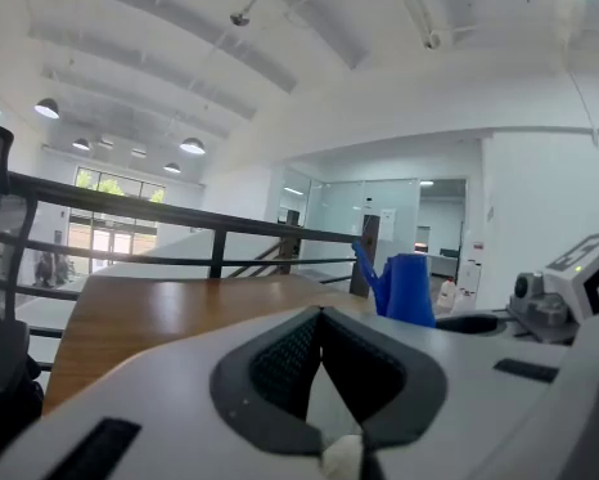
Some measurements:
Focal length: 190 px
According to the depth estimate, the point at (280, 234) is 1.2 m from the camera.
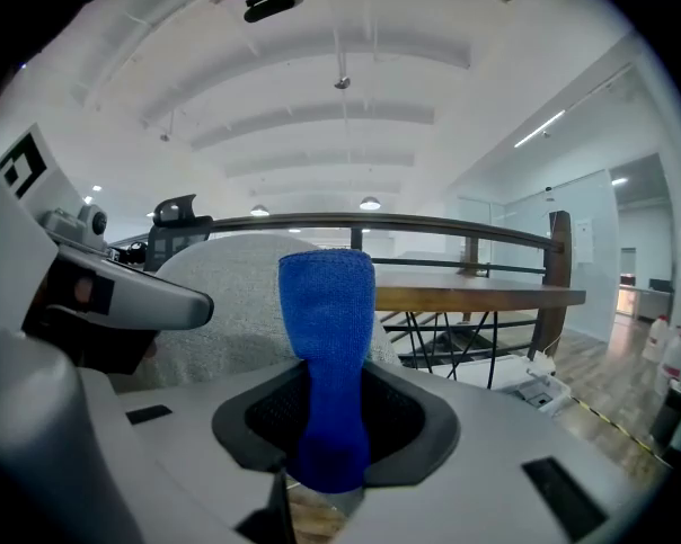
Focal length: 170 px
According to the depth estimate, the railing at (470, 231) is 0.8 m from the camera.
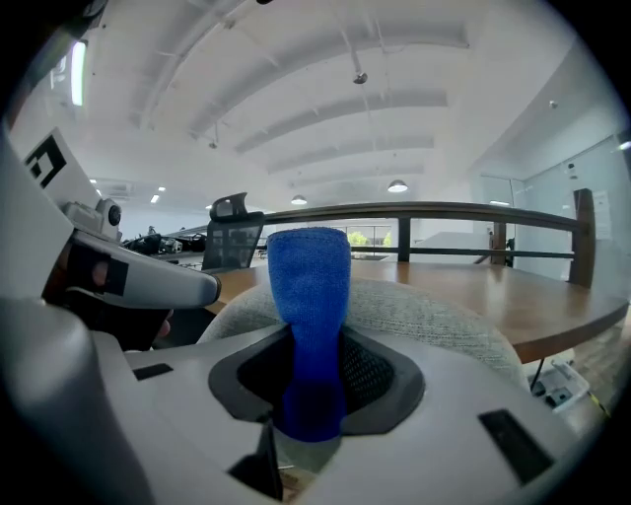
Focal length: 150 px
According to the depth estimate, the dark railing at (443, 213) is 0.6 m from the camera.
